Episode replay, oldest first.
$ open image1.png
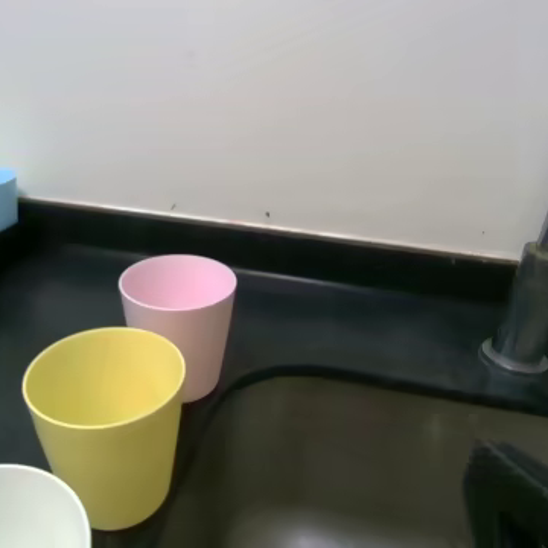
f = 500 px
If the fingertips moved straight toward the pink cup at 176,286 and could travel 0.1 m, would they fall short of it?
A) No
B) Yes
B) Yes
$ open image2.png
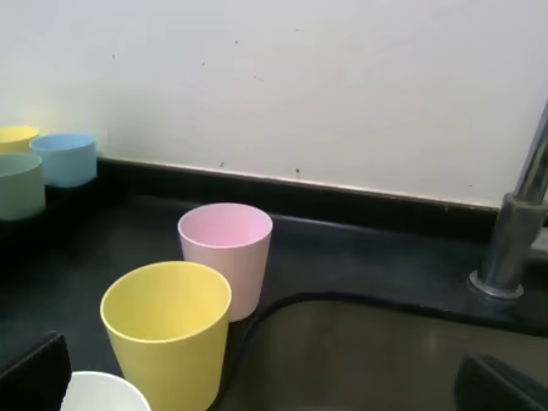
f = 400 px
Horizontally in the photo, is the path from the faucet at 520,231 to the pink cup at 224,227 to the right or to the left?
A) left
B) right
A) left
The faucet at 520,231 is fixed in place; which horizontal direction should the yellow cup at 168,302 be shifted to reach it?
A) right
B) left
A) right
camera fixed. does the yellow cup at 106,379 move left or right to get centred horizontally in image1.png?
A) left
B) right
B) right
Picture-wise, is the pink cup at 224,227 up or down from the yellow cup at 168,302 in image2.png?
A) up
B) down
A) up
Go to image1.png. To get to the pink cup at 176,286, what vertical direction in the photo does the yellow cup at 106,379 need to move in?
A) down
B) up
B) up
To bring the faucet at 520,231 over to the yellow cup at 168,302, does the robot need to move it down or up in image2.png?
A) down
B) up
A) down
